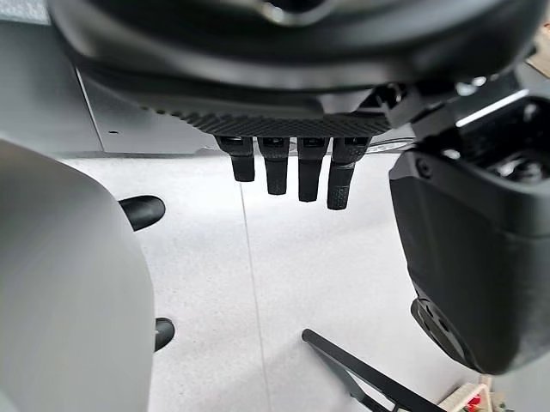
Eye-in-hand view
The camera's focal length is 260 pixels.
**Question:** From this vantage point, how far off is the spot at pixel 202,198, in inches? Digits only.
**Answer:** 23.2

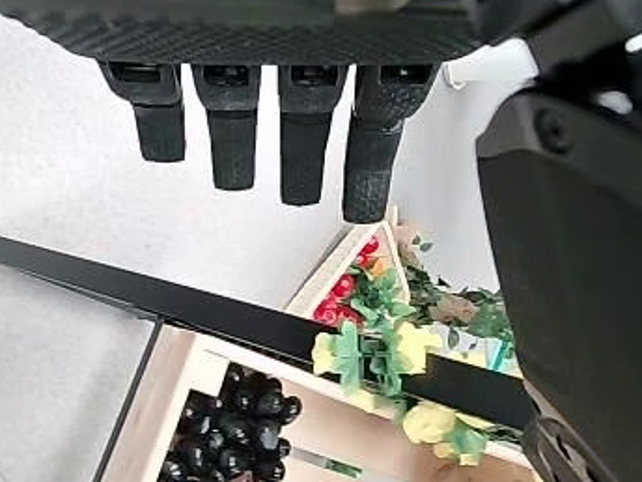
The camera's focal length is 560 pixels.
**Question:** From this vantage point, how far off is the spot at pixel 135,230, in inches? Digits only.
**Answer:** 31.3

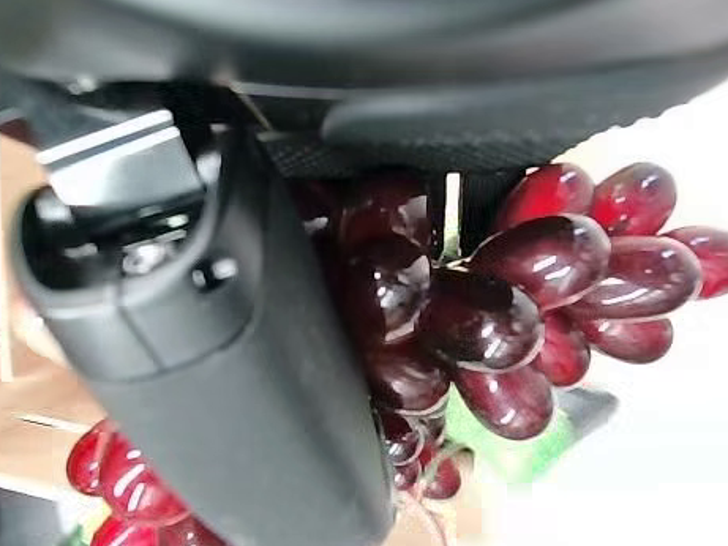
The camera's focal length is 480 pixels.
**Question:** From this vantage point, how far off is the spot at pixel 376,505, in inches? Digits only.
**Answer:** 3.1

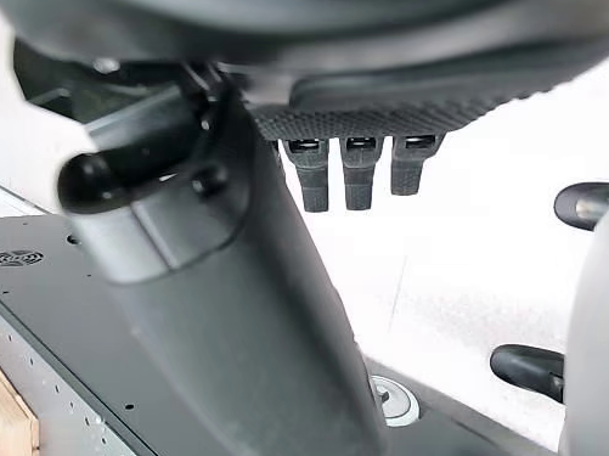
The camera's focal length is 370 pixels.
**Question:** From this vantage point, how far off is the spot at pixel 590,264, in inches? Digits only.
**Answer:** 6.9

